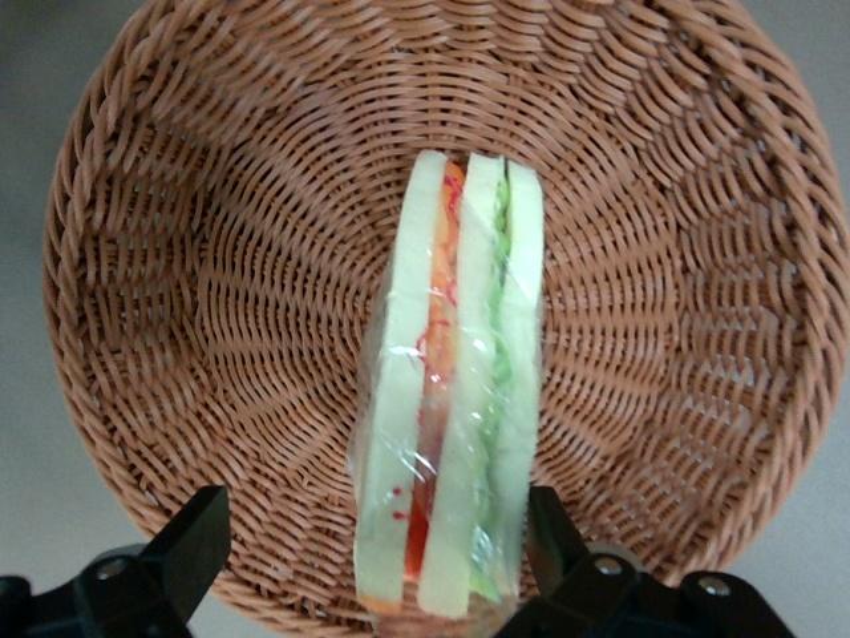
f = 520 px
**Question:** If the round reddish-brown wicker basket at <246, 136> were pushed to the left in the image, would it end up nearer the photo's centre?
**Answer:** No

**Question:** If the round reddish-brown wicker basket at <246, 136> were dragged vertically to the bottom of the photo, would the bottom-right quarter contain it?
**Answer:** No

